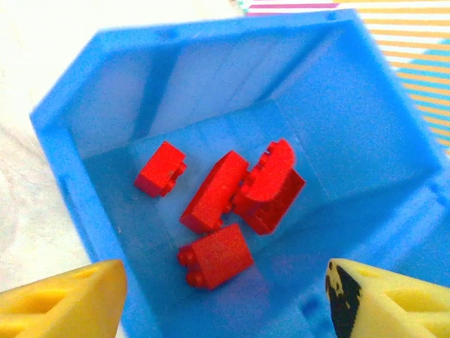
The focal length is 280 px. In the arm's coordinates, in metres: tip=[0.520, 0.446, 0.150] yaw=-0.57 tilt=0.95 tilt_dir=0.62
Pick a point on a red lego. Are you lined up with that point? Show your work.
Red lego: at (219, 256)
Going straight down, the gripper lands at: (146, 281)
Offset right in the image ~ 0.041 m
Offset up in the image ~ 0.014 m
Image right, in the arm's axes = (cos(yaw), sin(yaw)) = (cos(-0.57), sin(-0.57)) = (0.842, -0.540)
Image up, in the arm's axes = (-sin(yaw), cos(yaw)) = (0.540, 0.842)
Move = offset right * image right + offset up * image up = 0.041 * (0.842, -0.540) + 0.014 * (0.540, 0.842) = (0.042, -0.010) m
Target = tip + move = (0.520, 0.446) + (0.042, -0.010) = (0.562, 0.436) m
Distance to move = sqrt(0.042**2 + (-0.010)**2) = 0.043 m
Lined up (within 0.02 m)? 0.043 >= 0.02, so no
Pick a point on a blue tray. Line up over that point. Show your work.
Blue tray: at (213, 88)
Going straight down, the gripper lands at: (146, 281)
Offset right in the image ~ 0.023 m
Offset up in the image ~ 0.130 m
Image right, in the arm's axes = (cos(yaw), sin(yaw)) = (cos(-0.57), sin(-0.57)) = (0.842, -0.540)
Image up, in the arm's axes = (-sin(yaw), cos(yaw)) = (0.540, 0.842)
Move = offset right * image right + offset up * image up = 0.023 * (0.842, -0.540) + 0.130 * (0.540, 0.842) = (0.090, 0.097) m
Target = tip + move = (0.520, 0.446) + (0.090, 0.097) = (0.610, 0.543) m
Distance to move = sqrt(0.090**2 + 0.097**2) = 0.132 m
Already lined up (within 0.02 m)? 0.132 >= 0.02, so no
